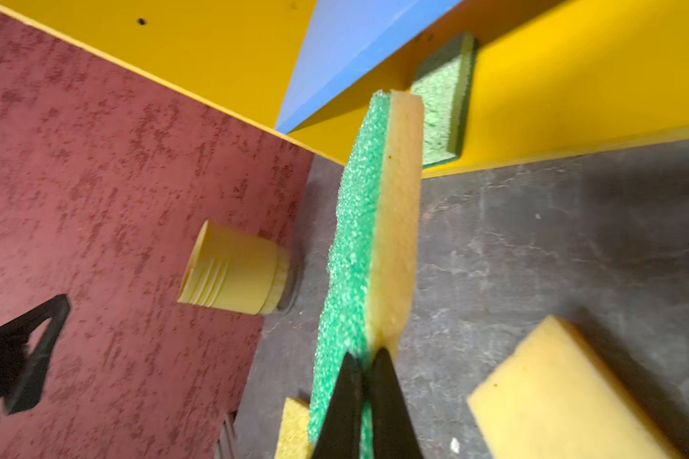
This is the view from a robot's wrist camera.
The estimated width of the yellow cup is 13.7 cm.
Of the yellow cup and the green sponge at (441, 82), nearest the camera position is the green sponge.
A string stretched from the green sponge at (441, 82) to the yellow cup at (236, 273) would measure 36.3 cm.
